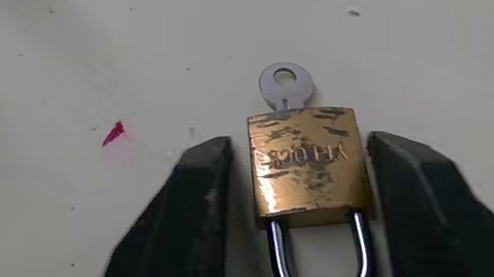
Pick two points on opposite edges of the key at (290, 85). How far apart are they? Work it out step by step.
True span: about 1.4 cm
Opposite edges: (260, 89), (313, 82)
Span in pixels = sqrt((313 - 260)^2 + (89 - 82)^2) = 53 px
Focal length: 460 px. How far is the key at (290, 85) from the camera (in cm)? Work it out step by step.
Depth = focal length * true span / span in pixels = 460 * 1.4 / 53 = 12.2 cm
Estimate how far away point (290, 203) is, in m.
0.093
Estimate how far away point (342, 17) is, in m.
0.127
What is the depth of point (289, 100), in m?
0.113
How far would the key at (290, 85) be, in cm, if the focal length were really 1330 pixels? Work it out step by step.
Depth = focal length * true span / span in pixels = 1330 * 1.4 / 53 = 35.1 cm
